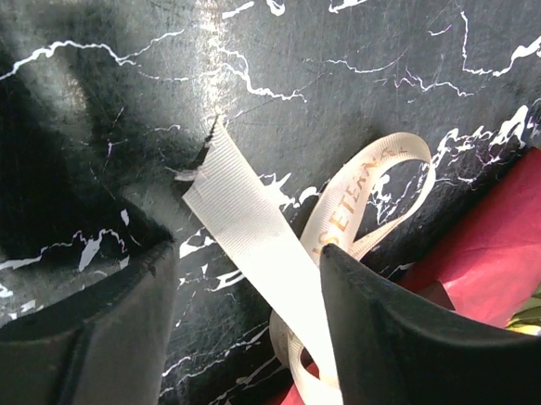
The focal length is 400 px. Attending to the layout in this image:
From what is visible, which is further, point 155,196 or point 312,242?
point 312,242

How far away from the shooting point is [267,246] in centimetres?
16.1

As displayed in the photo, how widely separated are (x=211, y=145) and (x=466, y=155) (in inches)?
7.33

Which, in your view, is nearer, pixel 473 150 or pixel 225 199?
pixel 225 199

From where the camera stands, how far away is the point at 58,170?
4.33 inches

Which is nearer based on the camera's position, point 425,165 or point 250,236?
point 250,236

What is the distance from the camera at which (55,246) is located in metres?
0.12

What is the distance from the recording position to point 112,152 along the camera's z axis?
0.384ft

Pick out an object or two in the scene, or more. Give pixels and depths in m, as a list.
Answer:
- ribbon (256,230): 0.157 m

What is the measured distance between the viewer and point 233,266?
0.17m

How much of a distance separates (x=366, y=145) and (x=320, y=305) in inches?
3.00

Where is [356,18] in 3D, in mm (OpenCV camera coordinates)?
(32, -68, 148)

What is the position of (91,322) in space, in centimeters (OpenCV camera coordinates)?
(-3.5, 2.3, 7.5)

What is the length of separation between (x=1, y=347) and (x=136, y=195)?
87 millimetres

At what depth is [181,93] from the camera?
12.1 cm

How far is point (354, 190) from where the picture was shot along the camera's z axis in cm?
19.1

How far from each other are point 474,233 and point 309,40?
19.0cm

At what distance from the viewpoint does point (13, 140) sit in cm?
9.9
